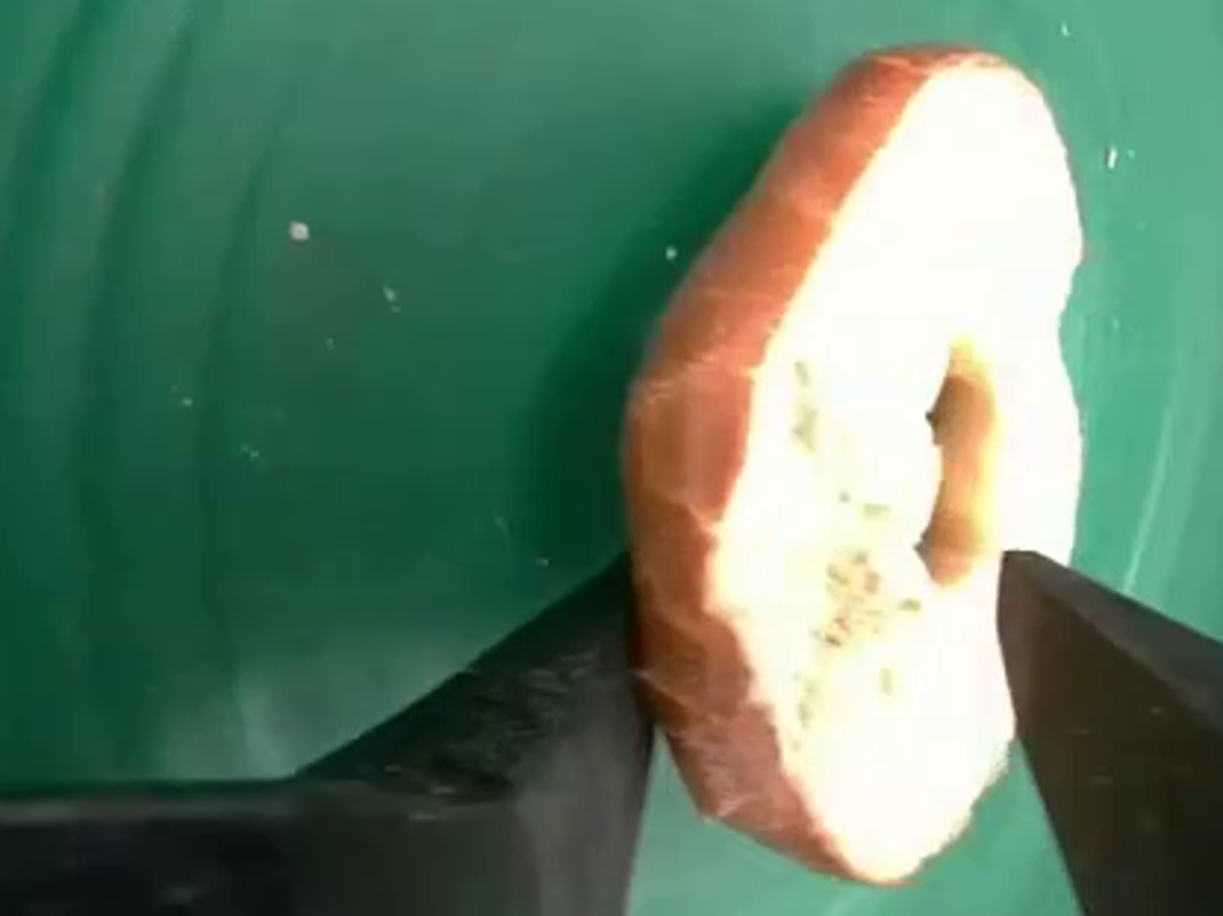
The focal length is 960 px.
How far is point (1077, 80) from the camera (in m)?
0.174
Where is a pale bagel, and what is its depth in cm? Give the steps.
Pixel: (870, 452)
Edge pixels: (853, 63), (853, 879)
Span in the image = 879 - 63 = 816 px
Real span ≈ 9.1 cm
Depth = focal length * real span / span in the image = 960 * 9.1 / 816 = 10.7 cm
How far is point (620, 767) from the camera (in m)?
0.083
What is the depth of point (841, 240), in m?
0.094
